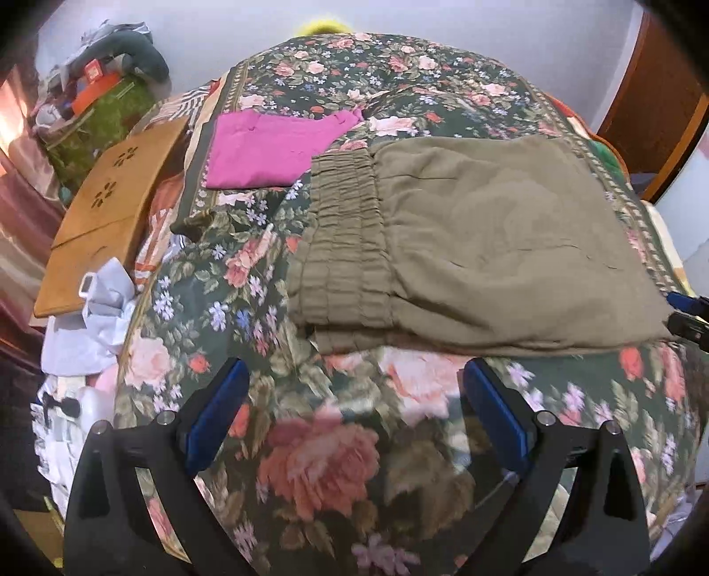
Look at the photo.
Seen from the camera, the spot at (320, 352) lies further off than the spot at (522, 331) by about 1.2 in.
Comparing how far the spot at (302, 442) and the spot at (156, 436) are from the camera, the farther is the spot at (302, 442).
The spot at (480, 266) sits 5.5 in from the camera.
